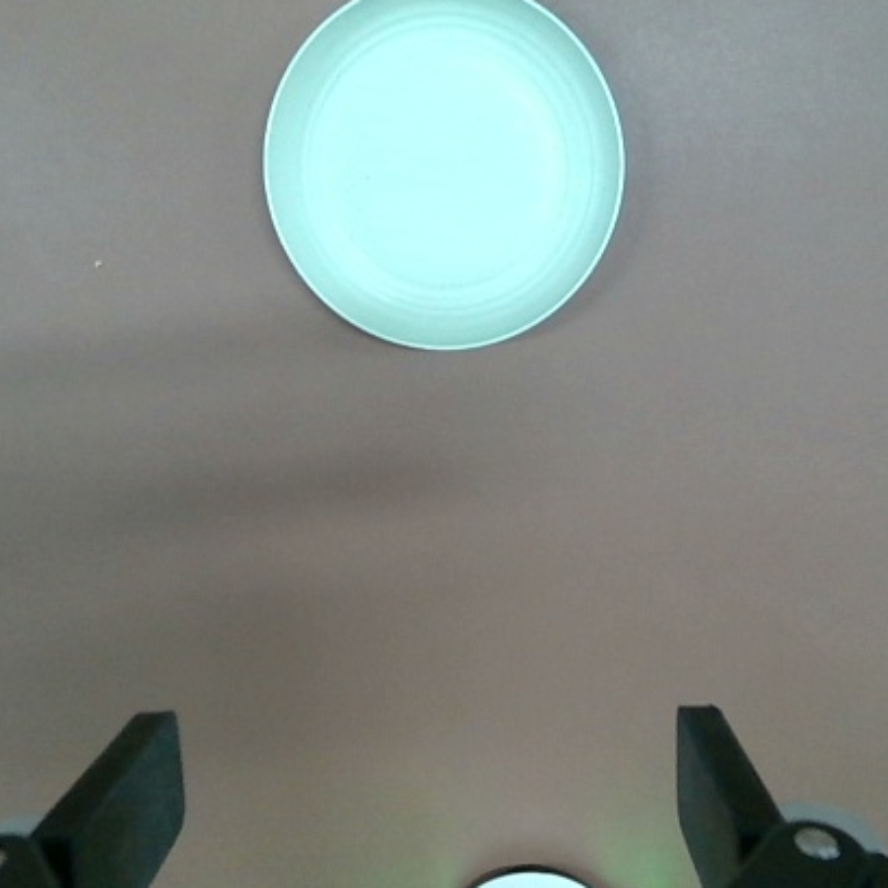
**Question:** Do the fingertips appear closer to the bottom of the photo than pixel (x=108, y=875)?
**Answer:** No.

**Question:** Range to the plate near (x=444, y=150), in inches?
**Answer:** 20.9 in or so.

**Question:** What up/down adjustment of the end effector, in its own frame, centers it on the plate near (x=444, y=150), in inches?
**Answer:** Around 7.2 in up, I think.

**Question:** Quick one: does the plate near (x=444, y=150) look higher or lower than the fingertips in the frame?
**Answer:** In the frame, the plate near (x=444, y=150) appears higher than the fingertips.

